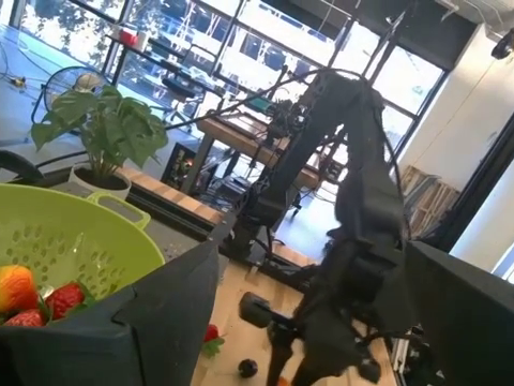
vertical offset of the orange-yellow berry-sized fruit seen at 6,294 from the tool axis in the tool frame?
Down by 83 mm.

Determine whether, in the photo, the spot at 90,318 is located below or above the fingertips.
Below.

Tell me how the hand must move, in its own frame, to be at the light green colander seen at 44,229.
Left by 194 mm, down by 57 mm and forward by 139 mm.

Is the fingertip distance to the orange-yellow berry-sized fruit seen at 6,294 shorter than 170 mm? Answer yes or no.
No.

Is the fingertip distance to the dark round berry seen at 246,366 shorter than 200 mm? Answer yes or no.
No.

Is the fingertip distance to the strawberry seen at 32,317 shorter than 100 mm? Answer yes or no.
No.

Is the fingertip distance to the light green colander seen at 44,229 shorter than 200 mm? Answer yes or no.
No.

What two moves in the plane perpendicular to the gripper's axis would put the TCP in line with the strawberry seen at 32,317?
Left by 164 mm and down by 85 mm.

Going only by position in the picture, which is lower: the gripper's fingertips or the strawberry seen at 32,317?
The strawberry seen at 32,317.

